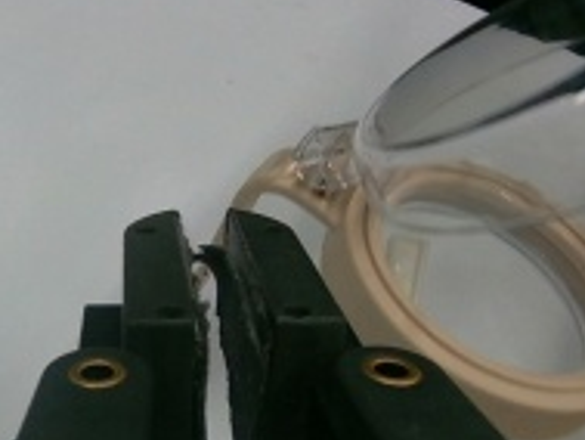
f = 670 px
- camera depth of point (242,311) (cm): 9
- distance between point (103,330) and point (242,311) (cm): 2
- point (66,401) depth (cm): 7
- straight-line distance point (376,187) to point (103,286) (cm): 11
- farthest of point (103,330) and point (376,187): point (376,187)
